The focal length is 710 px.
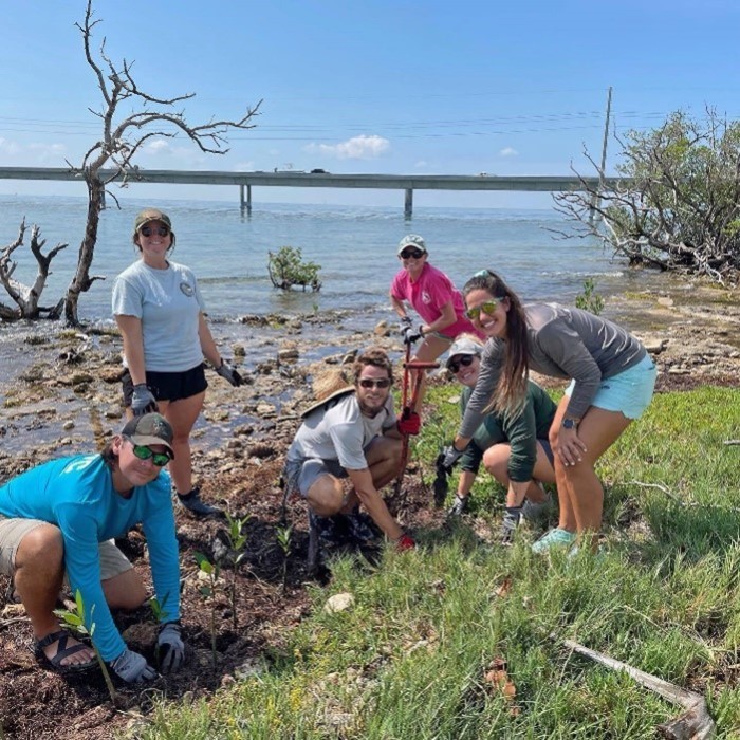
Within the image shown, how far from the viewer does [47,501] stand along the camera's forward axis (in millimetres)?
3338

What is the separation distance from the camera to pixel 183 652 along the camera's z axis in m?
3.41

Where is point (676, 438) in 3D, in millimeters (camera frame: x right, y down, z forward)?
(2470, 550, 5766)

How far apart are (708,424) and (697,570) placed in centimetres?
306

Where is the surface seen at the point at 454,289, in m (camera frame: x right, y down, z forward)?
(0.83, -0.80, 7.05)

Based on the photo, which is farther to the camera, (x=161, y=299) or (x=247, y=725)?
(x=161, y=299)

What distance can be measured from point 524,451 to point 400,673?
1981 millimetres

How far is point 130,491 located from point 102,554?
2.03 feet

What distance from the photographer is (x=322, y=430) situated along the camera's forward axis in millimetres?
4473

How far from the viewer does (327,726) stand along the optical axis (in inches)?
99.0

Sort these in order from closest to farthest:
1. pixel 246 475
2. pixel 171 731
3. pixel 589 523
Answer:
1. pixel 171 731
2. pixel 589 523
3. pixel 246 475

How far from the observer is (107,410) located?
8.32 metres

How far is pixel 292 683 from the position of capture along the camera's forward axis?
112 inches

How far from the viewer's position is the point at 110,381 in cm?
952

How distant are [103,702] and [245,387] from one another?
6.32 m

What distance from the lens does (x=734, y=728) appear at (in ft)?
8.20

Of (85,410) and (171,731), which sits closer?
(171,731)

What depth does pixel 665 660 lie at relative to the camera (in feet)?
9.16

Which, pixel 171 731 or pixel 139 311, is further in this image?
pixel 139 311

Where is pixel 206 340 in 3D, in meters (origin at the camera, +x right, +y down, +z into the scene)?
(-1.16, -0.21, 5.09)

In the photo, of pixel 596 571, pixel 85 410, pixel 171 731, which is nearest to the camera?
pixel 171 731

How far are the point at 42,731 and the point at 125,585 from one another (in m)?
0.90

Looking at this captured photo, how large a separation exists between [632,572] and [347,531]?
1893mm
